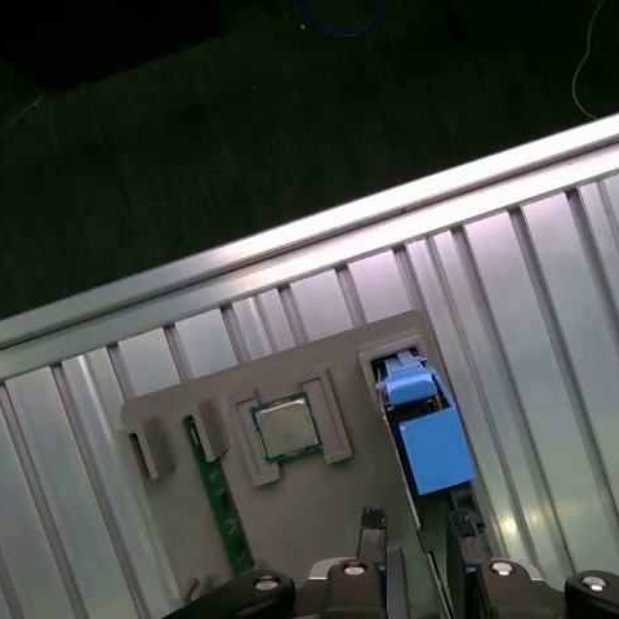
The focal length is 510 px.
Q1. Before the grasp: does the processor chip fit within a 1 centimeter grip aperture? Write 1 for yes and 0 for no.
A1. 0

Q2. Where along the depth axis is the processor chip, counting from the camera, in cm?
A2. 31.2

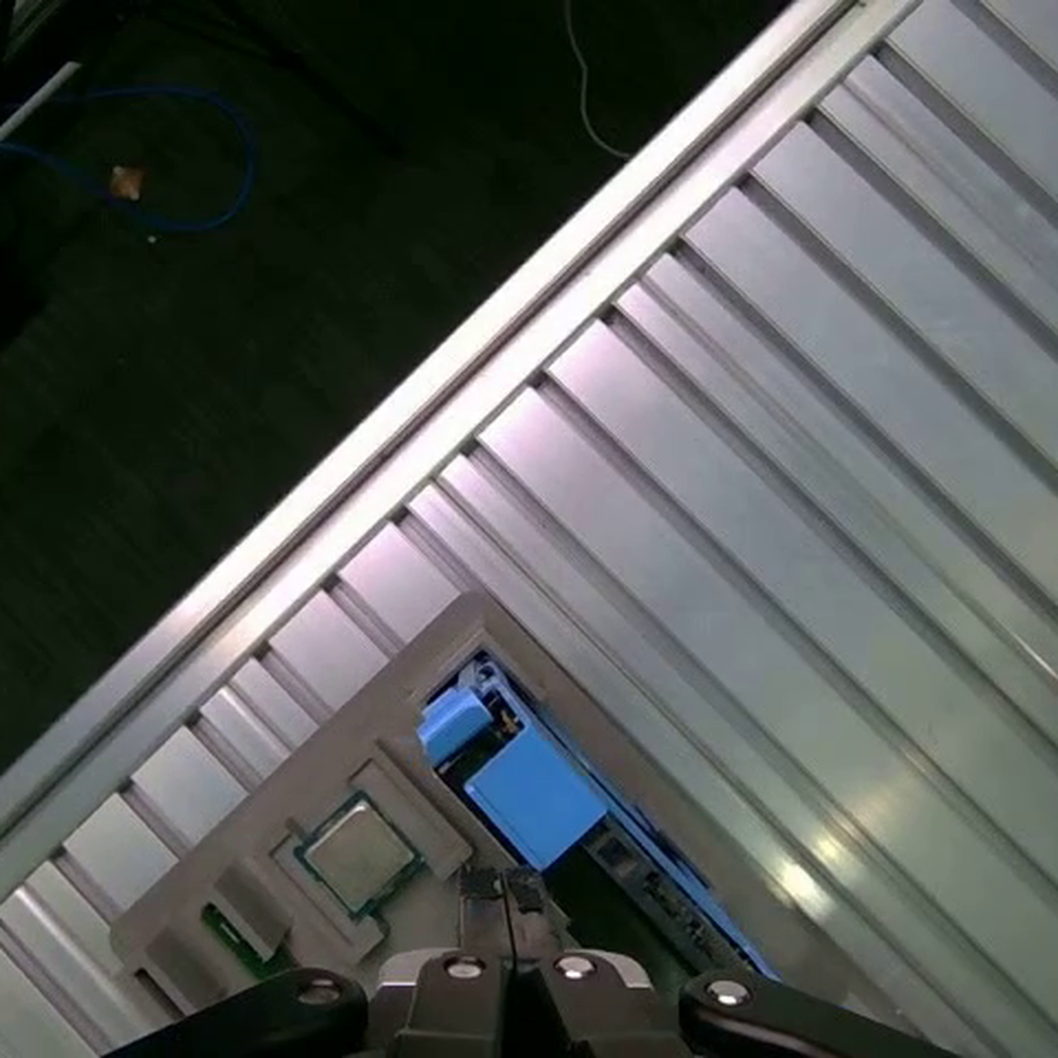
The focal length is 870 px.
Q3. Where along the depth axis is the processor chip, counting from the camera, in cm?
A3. 33.1

